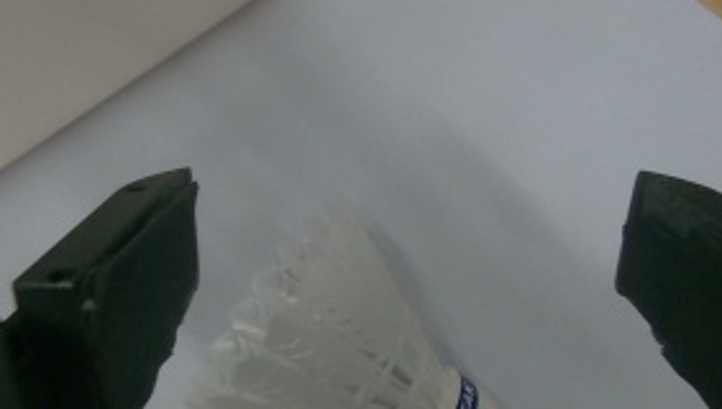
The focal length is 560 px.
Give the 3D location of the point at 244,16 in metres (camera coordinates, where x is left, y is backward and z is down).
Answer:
(0.045, -0.209, -0.072)

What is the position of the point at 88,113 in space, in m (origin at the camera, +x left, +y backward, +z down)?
(0.093, -0.186, -0.031)

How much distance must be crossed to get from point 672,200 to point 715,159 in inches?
6.58

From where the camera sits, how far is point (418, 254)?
18.8 centimetres

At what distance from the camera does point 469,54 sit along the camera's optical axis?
219mm

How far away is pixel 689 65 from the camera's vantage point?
0.771 ft

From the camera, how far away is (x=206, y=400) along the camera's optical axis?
16.1 cm

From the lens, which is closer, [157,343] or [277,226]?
[157,343]

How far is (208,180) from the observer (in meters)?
0.185

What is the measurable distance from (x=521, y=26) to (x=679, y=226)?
0.169 meters

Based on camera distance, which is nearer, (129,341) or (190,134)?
(129,341)

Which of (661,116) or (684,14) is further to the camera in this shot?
(684,14)

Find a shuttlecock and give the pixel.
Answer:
[354,379]

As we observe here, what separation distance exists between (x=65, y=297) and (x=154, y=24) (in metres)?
0.128

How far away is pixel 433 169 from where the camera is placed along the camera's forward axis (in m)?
0.199

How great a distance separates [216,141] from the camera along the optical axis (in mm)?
190

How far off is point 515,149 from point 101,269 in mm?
169

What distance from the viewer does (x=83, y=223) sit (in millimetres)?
74
